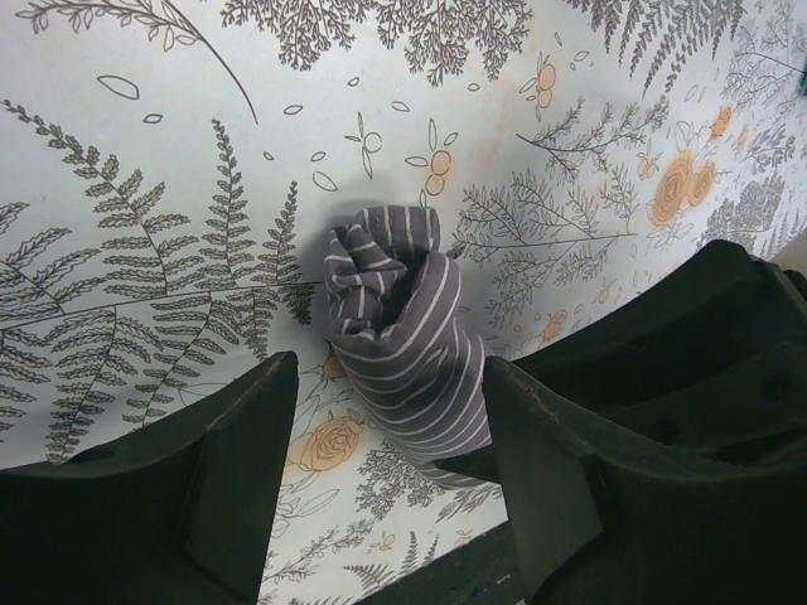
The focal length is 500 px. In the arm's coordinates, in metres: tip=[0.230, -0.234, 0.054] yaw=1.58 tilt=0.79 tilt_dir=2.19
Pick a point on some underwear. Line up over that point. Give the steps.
Underwear: at (404, 342)
Going straight down, the gripper lands at: (389, 366)
Offset right in the image ≈ 0.003 m
Offset up in the image ≈ 0.009 m
Image right, in the arm's axes = (cos(yaw), sin(yaw)) = (cos(1.58), sin(1.58)) = (-0.009, 1.000)
Image up, in the arm's axes = (-sin(yaw), cos(yaw)) = (-1.000, -0.009)
Move = offset right × image right + offset up × image up = 0.003 × (-0.009, 1.000) + 0.009 × (-1.000, -0.009) = (-0.009, 0.003) m
Target = tip + move = (0.230, -0.234) + (-0.009, 0.003) = (0.221, -0.231) m
Distance to move = √((-0.009)² + 0.003²) = 0.009 m
Lined up already (within 0.02 m)? 0.009 < 0.02, so yes
